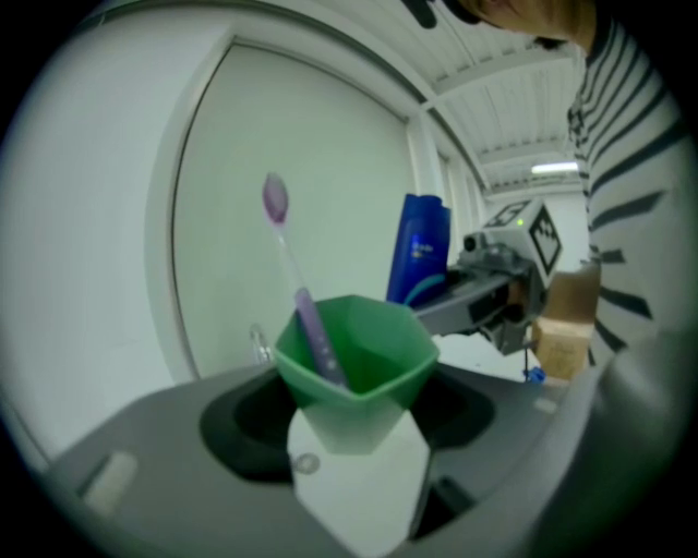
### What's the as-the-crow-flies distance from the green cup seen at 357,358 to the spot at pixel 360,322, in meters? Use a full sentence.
From the green cup seen at 357,358 to the spot at pixel 360,322 it is 0.03 m.

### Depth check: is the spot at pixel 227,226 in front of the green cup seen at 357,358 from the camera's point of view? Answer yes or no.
No.

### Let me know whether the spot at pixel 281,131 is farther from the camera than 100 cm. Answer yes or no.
No.

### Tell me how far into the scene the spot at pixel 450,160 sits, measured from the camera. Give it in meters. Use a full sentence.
The spot at pixel 450,160 has a depth from the camera of 1.78 m.

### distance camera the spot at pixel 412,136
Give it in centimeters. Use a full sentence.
The spot at pixel 412,136 sits 121 cm from the camera.

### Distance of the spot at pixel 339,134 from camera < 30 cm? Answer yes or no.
No.

